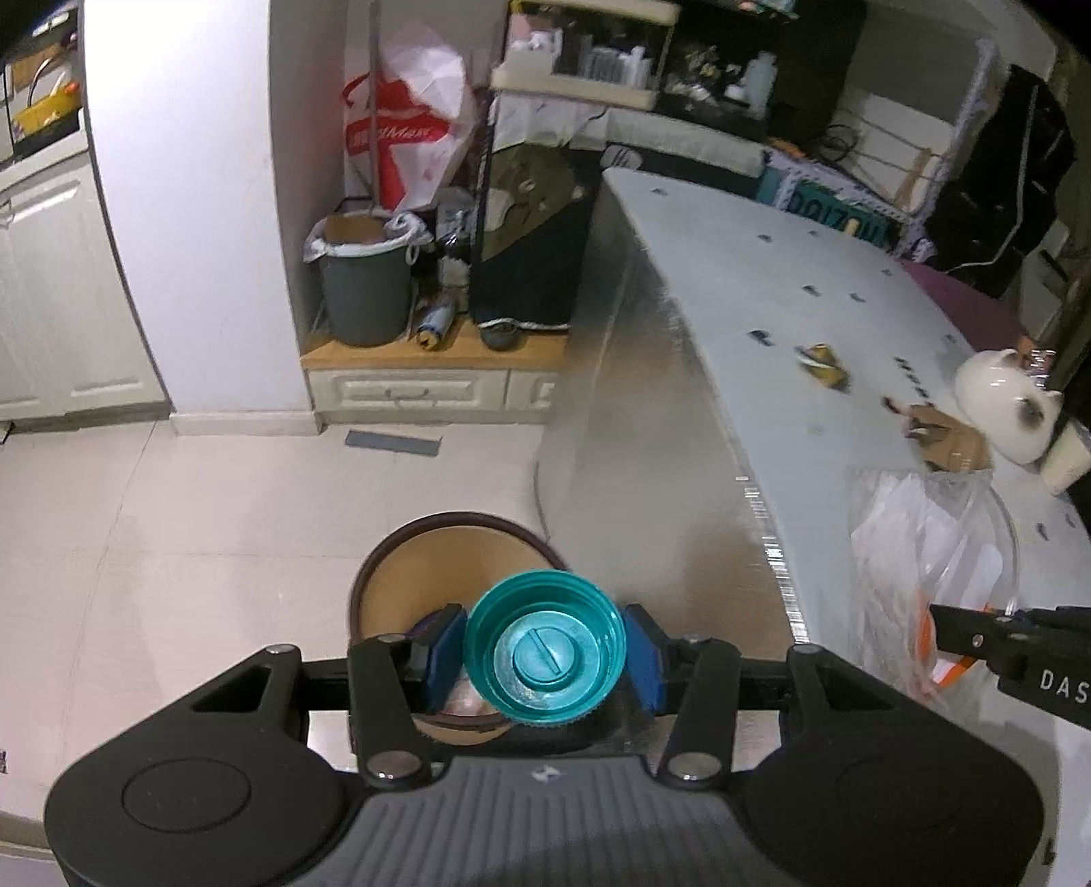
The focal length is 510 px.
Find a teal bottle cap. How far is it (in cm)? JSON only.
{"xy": [543, 648], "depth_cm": 15.3}
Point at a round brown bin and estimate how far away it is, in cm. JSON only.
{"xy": [441, 559], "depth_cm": 61.9}
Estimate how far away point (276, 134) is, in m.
0.66
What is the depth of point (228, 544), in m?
1.03
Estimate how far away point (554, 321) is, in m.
1.19
